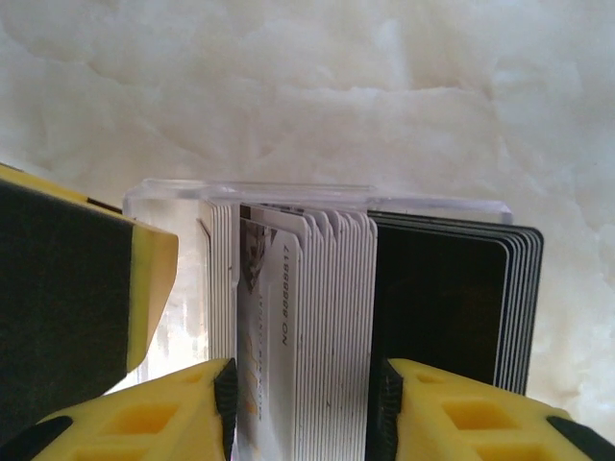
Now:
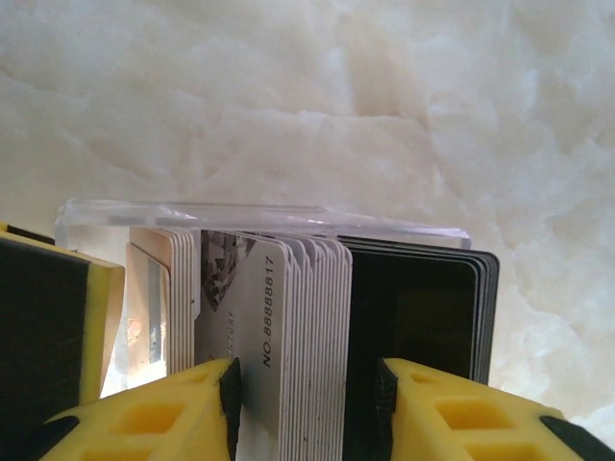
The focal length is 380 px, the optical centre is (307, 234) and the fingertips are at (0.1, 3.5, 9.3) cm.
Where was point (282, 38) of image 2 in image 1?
[333, 16]
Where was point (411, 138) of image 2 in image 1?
[473, 110]
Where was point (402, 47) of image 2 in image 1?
[462, 12]
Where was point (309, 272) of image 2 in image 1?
[333, 243]
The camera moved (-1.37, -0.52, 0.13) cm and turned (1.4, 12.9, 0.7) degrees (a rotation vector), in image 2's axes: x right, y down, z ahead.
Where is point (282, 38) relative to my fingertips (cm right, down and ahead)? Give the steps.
Match in image 1: (333, 16)
Lens distortion: small
Without the rotation = (333, 16) rotated by (-1.4, -12.9, -0.7) degrees = (245, 26)
Shift in x = 245 - 282 = -37 px
Pixels from centre = 245 - 307 = -62 px
Depth = (focal length * move right - pixels from centre * move ahead) / shift = (380 * (-1.37) - (-62) * 0.13) / (-37) = (-520.6 - (-8.06)) / (-37) = -512.54 / (-37) = 13.9 cm
Right of the camera = (x - centre x) * depth / focal length = (282 - 307) * 13.9 / 380 = -0.9 cm
Down from the camera = (y - centre y) * depth / focal length = (38 - 234) * 13.9 / 380 = -7.2 cm
Offset = (right, down, depth) - fingertips = (-0.9, -7.2, 13.9) - (0.1, 3.5, 9.3) = (-1.0, -10.7, 4.6) cm
Would closing now pinch that exact spot? no
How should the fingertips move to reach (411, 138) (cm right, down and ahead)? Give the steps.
Match in image 1: (473, 110)
Lens distortion: small
Without the rotation = (473, 110) rotated by (-1.4, -12.9, -0.7) degrees = (377, 127)
Shift in x = 377 - 411 = -34 px
Pixels from centre = 377 - 307 = 70 px
Depth = (focal length * move right - pixels from centre * move ahead) / shift = (380 * (-1.37) - 70 * 0.13) / (-34) = (-520.6 - 9.1) / (-34) = -529.7 / (-34) = 15.6 cm
Right of the camera = (x - centre x) * depth / focal length = (411 - 307) * 15.6 / 380 = 4.3 cm
Down from the camera = (y - centre y) * depth / focal length = (138 - 234) * 15.6 / 380 = -3.9 cm
Offset = (right, down, depth) - fingertips = (4.3, -3.9, 15.6) - (0.1, 3.5, 9.3) = (4.2, -7.4, 6.3) cm
Would closing now pinch that exact spot? no
